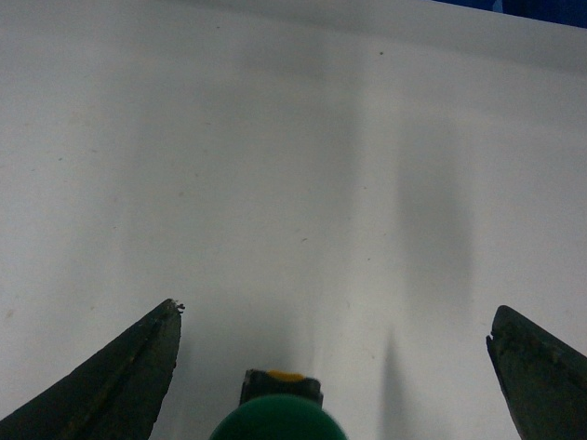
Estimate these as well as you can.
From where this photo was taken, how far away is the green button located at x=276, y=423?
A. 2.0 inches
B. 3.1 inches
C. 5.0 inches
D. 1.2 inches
B

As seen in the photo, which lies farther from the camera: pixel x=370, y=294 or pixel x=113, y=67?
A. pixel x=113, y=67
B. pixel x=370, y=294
A

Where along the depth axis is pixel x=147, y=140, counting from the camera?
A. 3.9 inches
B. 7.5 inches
B

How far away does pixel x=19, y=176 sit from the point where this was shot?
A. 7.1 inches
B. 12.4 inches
A

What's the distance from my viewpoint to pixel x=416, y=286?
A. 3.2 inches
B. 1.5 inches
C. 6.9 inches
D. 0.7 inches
C

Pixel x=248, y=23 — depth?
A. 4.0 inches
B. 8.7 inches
B

